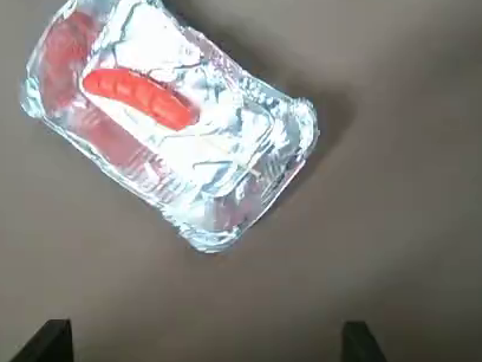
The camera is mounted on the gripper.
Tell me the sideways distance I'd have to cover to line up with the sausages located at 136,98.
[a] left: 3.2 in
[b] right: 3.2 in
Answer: [a]
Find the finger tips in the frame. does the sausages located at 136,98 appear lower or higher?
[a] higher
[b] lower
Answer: [a]
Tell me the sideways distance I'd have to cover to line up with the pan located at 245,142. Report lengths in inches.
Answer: Right: 0.5 in.
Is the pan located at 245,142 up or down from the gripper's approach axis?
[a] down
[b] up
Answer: [b]
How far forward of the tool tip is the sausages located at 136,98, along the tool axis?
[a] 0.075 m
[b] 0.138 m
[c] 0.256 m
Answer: [c]
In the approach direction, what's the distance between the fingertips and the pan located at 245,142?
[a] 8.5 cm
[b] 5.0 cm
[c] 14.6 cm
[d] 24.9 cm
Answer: [d]
